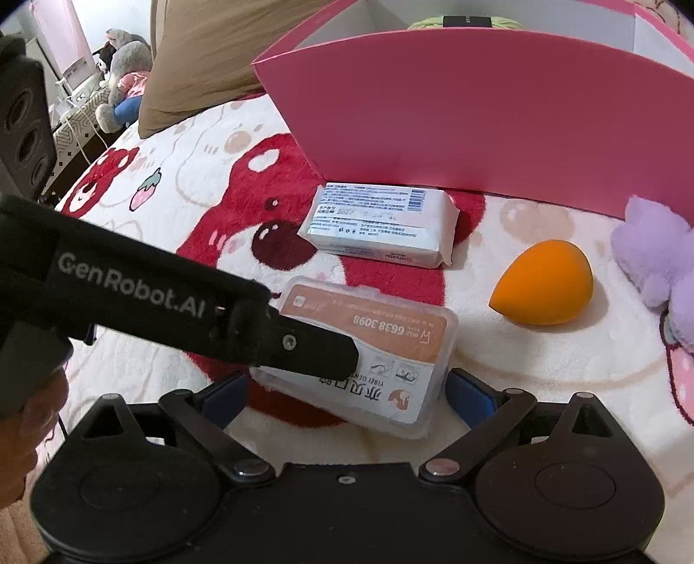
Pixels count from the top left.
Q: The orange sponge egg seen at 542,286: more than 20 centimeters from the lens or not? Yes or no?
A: No.
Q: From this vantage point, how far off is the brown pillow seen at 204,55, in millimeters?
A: 352 millimeters.
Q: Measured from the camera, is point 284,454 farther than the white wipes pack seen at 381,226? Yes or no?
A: No.
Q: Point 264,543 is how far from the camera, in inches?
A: 1.5 inches.
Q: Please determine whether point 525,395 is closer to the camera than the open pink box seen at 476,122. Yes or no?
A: Yes.
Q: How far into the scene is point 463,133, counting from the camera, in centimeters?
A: 14.7 centimeters.
